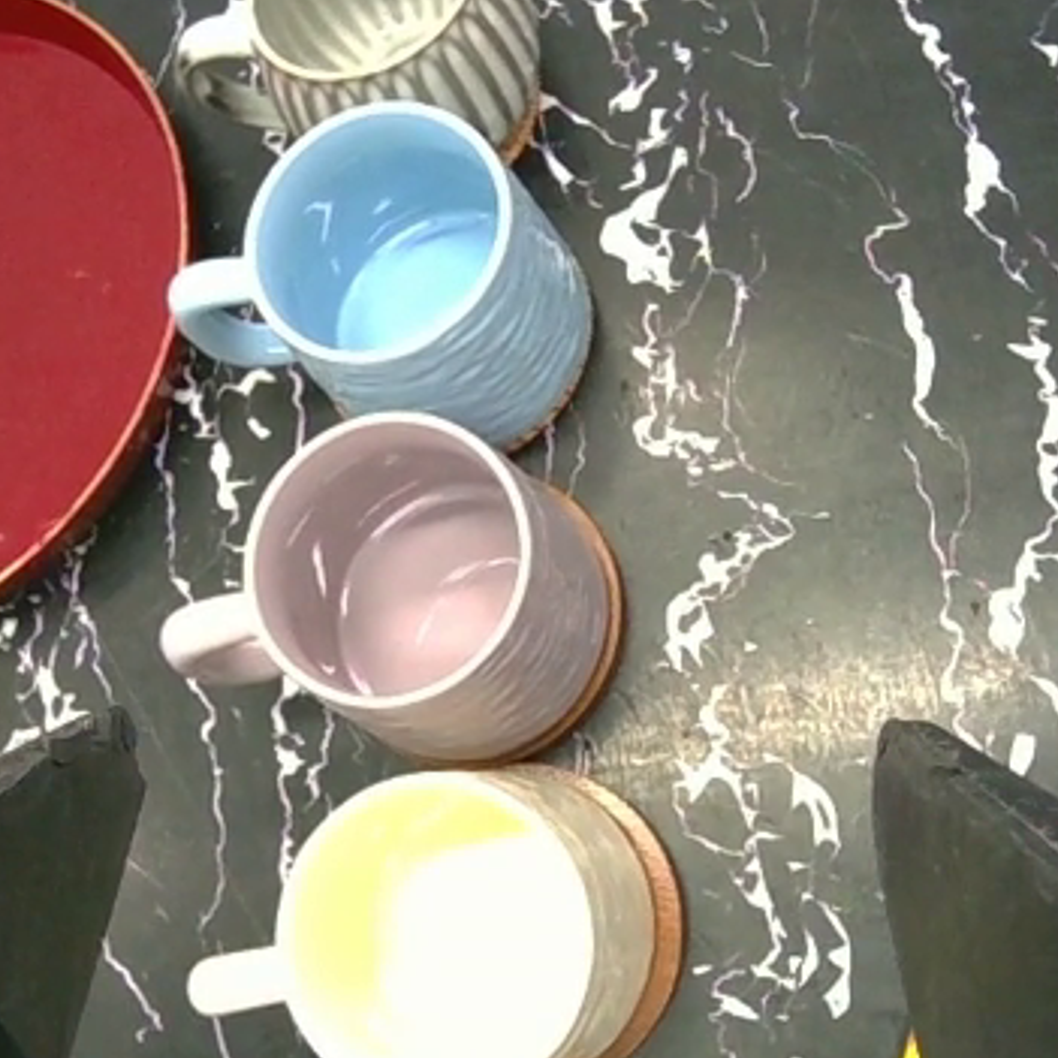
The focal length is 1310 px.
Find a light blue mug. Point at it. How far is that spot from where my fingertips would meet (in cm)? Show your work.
Where the fingertips would meet: pixel (493, 747), depth ≈ 14.9 cm
Light blue mug: pixel (405, 269), depth ≈ 47.2 cm
Ahead = object depth - fingertip depth = 47.2 - 14.9 = 32.3 cm
Right of the fingertips ≈ -4.9 cm
Down from the fingertips ≈ -13.4 cm
Distance = √(ahead² + right² + down²) = √(32.3² + (-4.9)² + (-13.4)²) = 35.3 cm
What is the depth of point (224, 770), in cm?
48.9
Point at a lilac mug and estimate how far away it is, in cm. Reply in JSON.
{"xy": [432, 580], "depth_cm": 46.4}
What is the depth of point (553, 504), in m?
0.41
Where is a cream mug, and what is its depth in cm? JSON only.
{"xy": [378, 13], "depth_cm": 47.6}
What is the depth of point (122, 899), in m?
0.49
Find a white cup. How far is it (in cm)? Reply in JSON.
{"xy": [459, 957], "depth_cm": 38.4}
